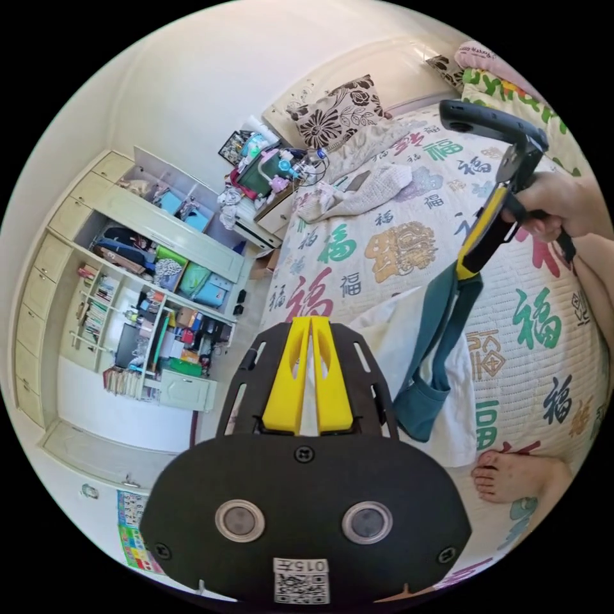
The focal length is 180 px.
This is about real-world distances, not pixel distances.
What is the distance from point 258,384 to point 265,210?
63.74 inches

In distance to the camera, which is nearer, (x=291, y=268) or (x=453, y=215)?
(x=453, y=215)

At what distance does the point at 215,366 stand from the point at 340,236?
234.4 cm

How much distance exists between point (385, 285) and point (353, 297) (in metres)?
0.09

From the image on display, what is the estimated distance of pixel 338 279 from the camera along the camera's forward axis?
51.6 cm

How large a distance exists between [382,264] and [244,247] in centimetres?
256.4

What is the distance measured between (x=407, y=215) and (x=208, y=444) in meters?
0.58

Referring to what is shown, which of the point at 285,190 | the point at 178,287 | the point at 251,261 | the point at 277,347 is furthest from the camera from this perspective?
the point at 251,261

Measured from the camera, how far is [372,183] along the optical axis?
0.49 metres

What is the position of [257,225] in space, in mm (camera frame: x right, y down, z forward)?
(-496, -839, 1563)

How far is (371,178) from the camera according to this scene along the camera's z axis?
503mm

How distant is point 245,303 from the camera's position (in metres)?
2.12

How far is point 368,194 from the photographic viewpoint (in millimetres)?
511

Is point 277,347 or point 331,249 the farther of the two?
point 331,249

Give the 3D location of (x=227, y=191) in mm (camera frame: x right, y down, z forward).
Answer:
(-760, -1127, 1340)

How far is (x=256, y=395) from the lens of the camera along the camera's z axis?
0.07 meters

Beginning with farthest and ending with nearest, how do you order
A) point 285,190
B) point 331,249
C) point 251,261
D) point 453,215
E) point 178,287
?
1. point 251,261
2. point 178,287
3. point 285,190
4. point 331,249
5. point 453,215

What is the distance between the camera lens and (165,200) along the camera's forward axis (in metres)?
1.61

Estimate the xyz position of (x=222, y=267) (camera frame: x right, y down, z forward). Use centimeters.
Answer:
(-109.9, -58.6, 209.1)

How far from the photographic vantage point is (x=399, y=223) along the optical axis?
0.43m

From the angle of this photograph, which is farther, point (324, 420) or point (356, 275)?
point (356, 275)

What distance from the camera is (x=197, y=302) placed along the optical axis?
6.630ft

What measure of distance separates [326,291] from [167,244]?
2090mm
